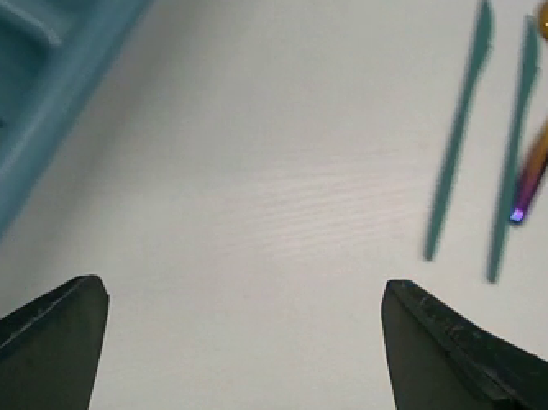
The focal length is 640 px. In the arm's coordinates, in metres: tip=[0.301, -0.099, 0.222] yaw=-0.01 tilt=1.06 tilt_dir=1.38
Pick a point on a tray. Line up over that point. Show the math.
Tray: at (95, 61)
Spot straight below the gripper: (137, 304)
Gap right in the picture ≈ -0.032 m
Gap up in the picture ≈ 0.096 m
Picture right, in the arm's axes = (cos(yaw), sin(yaw)) = (cos(-0.01), sin(-0.01)) = (1.000, -0.010)
Picture up, in the arm's axes = (-sin(yaw), cos(yaw)) = (0.010, 1.000)
Move = gap right × picture right + gap up × picture up = -0.032 × (1.000, -0.010) + 0.096 × (0.010, 1.000) = (-0.031, 0.096) m
Goal = tip + move = (0.301, -0.099) + (-0.031, 0.096) = (0.270, -0.003) m
Length of the move = √((-0.031)² + 0.096²) = 0.101 m
Lined up to begin with (within 0.02 m)? 0.101 ≥ 0.02, so no
